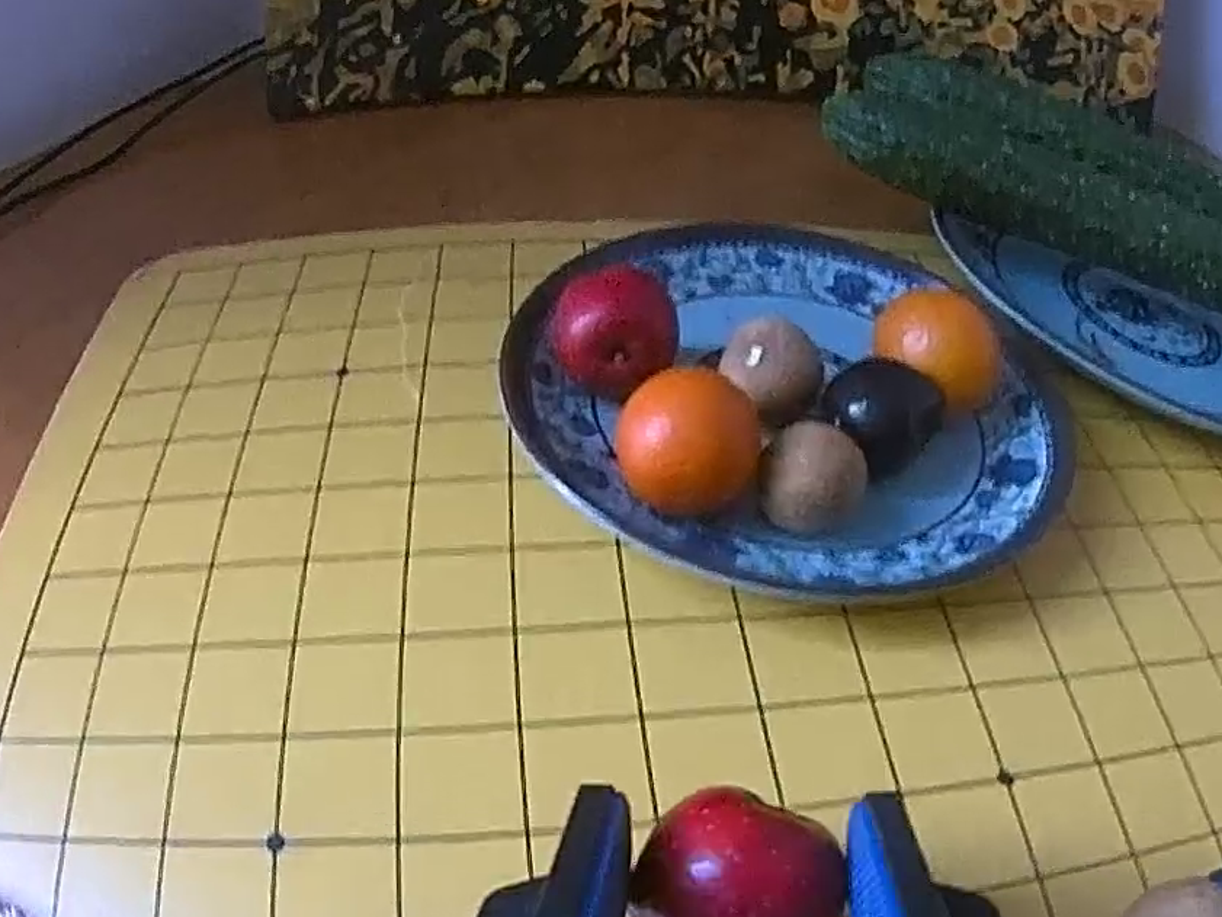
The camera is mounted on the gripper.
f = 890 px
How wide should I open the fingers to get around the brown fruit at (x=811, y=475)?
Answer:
~2.4 cm
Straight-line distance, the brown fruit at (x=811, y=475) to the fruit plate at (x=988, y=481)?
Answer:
~5.9 cm
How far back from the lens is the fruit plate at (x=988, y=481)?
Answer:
~22.1 cm
